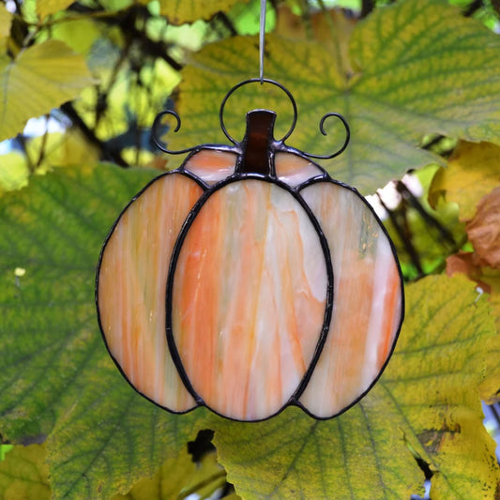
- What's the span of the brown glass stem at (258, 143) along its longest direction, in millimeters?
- Estimated 31 mm.
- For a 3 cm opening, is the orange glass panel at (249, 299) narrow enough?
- no
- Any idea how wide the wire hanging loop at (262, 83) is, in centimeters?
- It's about 3.7 cm across.
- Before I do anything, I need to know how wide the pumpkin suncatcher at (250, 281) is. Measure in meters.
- 0.150 m wide.
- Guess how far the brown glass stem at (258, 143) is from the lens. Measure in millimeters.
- That's 498 mm.
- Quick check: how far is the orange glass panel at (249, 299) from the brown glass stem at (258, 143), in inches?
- My estimate is 3.0 in.
